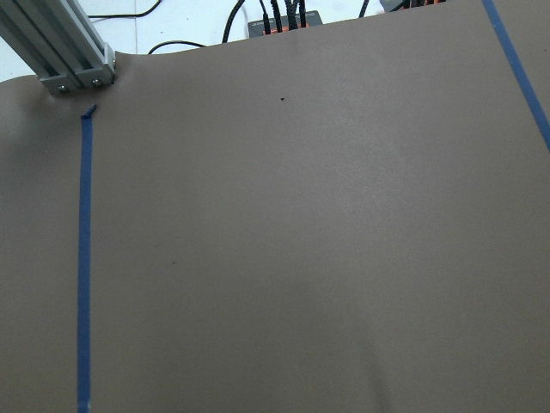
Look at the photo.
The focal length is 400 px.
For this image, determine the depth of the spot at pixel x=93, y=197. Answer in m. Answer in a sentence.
Its depth is about 0.348 metres.
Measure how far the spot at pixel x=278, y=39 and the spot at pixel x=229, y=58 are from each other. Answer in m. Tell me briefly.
roughly 0.052 metres
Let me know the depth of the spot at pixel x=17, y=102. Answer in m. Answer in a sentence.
The camera is 0.392 metres from the spot at pixel x=17, y=102.
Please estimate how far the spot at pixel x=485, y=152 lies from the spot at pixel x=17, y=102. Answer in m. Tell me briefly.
About 0.439 metres.
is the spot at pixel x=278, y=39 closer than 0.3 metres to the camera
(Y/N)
N
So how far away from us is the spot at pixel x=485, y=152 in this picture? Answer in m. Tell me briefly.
Somewhere near 0.334 metres.
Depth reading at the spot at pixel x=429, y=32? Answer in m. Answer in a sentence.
Its depth is about 0.384 metres.
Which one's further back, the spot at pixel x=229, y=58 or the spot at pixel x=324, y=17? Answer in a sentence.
The spot at pixel x=324, y=17 is the farther one.
